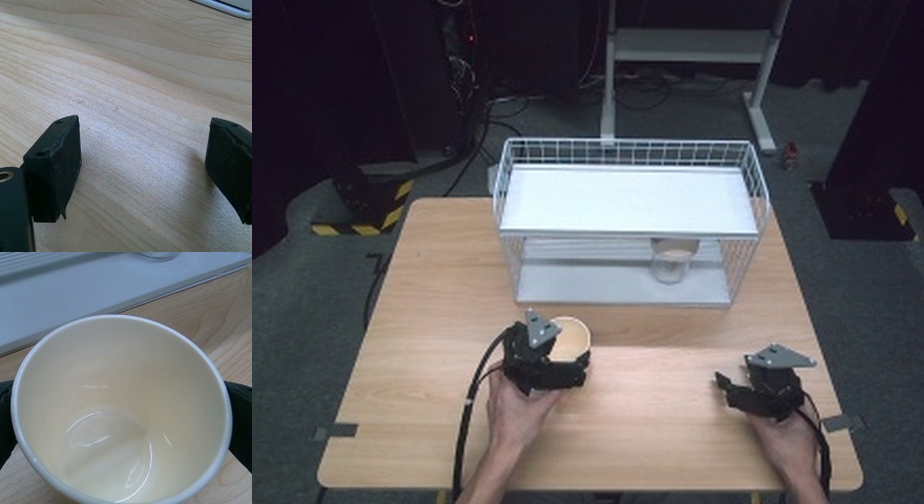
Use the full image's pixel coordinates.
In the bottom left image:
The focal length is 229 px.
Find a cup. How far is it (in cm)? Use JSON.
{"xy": [121, 409], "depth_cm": 13.1}
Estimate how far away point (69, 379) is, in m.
0.108
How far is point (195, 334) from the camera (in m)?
0.231
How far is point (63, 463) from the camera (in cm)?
11.3
